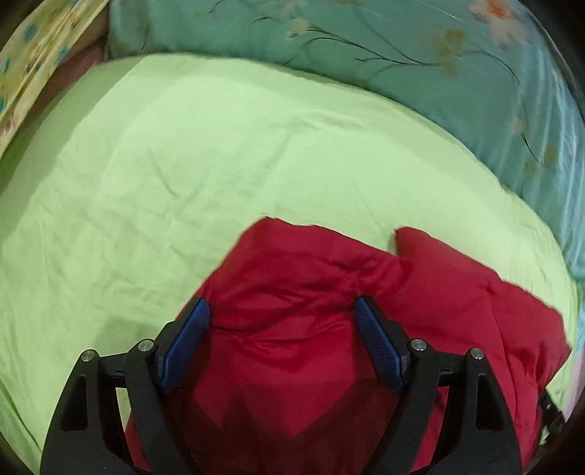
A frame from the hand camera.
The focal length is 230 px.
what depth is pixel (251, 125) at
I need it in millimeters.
184 mm.

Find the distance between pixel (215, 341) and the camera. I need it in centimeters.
I'd estimate 10.5 cm.

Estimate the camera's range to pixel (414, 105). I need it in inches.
8.6 in from the camera.

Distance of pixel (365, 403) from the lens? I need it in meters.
It's about 0.085 m away.

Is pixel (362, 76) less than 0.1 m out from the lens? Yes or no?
no

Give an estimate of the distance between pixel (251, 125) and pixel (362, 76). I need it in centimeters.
Around 16.6 cm, point to point.

